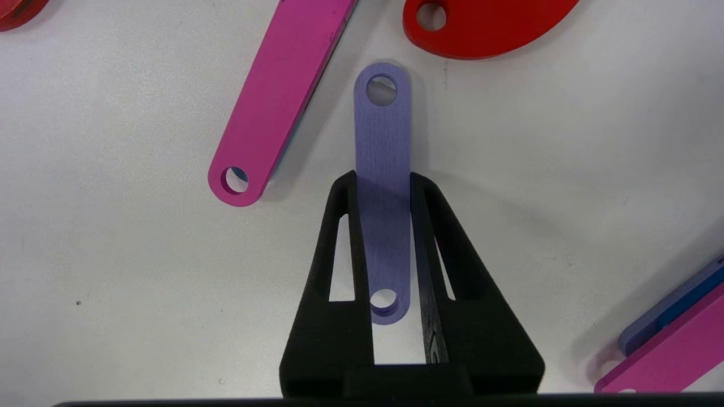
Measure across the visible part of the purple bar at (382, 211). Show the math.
True size: about 8.8 cm
Opposite edges: (382, 62), (382, 324)
Size in the image = 324 - 62 = 262 px
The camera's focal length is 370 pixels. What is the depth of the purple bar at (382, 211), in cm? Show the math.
Depth = focal length * true size / size in the image = 370 * 8.8 / 262 = 12.4 cm
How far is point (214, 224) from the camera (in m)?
0.14
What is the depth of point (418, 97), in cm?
12.3
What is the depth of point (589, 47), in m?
0.11
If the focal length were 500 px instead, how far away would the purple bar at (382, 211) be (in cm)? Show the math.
Depth = focal length * true size / size in the image = 500 * 8.8 / 262 = 16.8 cm
